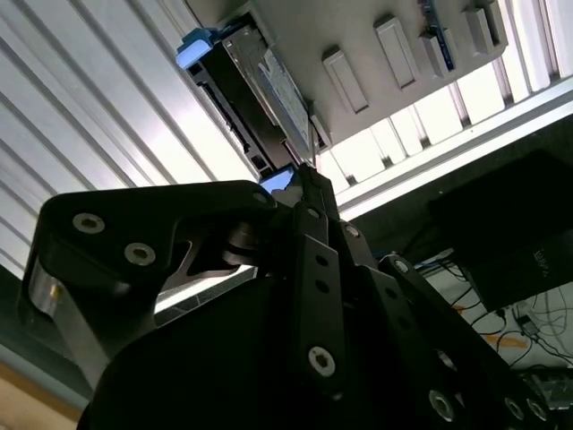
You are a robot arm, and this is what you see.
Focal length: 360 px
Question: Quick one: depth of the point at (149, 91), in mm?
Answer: Estimated at 321 mm.

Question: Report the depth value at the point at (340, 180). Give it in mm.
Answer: That's 365 mm.

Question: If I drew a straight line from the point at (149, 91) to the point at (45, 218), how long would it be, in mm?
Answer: 284 mm or so.

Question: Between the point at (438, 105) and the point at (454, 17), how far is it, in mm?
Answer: approx 72 mm

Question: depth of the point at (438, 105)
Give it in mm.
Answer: 322 mm, roughly.

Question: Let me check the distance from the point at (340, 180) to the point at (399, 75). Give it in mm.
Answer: It comes to 114 mm.

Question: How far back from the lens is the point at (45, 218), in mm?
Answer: The camera is 71 mm from the point at (45, 218).

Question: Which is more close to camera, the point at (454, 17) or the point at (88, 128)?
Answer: Should be the point at (454, 17).

